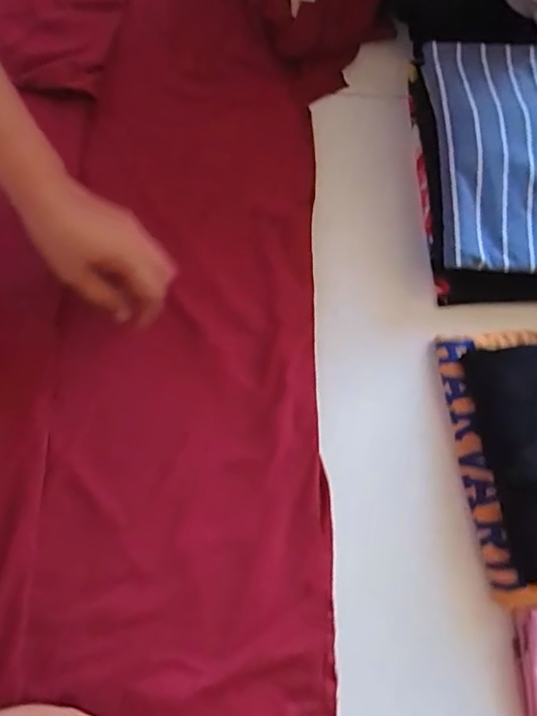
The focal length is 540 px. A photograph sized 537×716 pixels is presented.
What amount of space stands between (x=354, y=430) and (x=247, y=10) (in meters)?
0.453

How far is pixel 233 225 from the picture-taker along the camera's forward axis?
50.6 centimetres

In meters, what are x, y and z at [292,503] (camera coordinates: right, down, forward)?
(0.017, 0.112, 0.478)

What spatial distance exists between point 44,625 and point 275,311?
1.033 feet

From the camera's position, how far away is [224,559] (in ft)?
1.536

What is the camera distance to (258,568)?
46.9cm

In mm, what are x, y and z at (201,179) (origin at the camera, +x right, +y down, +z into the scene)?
(-68, -181, 517)

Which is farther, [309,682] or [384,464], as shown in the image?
[384,464]

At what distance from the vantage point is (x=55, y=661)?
45.1 cm

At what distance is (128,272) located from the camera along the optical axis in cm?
40.7

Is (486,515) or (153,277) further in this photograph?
(486,515)

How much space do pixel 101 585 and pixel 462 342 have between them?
0.364 m

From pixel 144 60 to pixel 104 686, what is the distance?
1.871ft

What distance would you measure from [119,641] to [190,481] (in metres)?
0.126

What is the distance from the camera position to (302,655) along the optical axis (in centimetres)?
46.9

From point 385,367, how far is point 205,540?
229 mm

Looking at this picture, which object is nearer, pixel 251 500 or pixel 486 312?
pixel 251 500

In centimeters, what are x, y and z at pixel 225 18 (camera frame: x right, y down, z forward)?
(-4.7, -37.2, 53.6)

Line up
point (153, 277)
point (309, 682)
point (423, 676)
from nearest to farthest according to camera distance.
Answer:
point (153, 277)
point (309, 682)
point (423, 676)

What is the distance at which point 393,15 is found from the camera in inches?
21.51

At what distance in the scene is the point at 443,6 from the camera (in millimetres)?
517

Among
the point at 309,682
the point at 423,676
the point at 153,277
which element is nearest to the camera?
the point at 153,277

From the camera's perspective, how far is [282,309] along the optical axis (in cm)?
51.2
